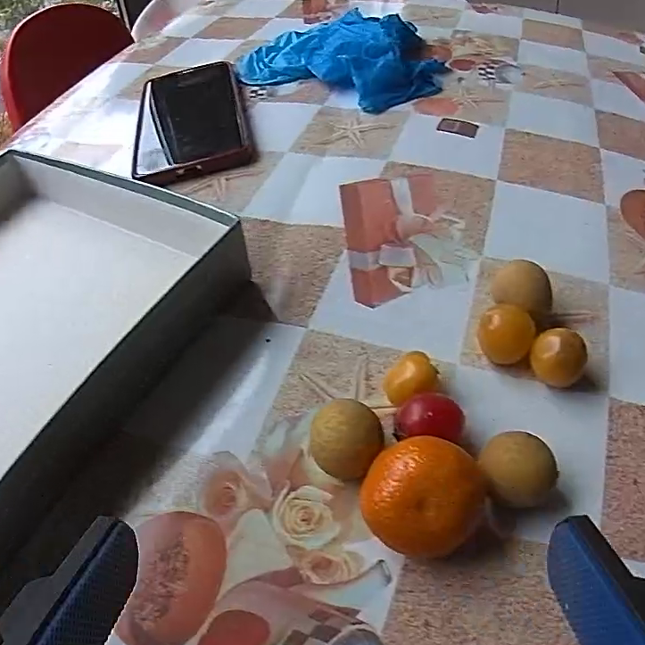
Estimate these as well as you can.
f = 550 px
is the orange fruit at [421, 495] thinner than 3 in across
Reply YES or NO. YES
What's the depth to the dark phone? [inches] 13.2 in
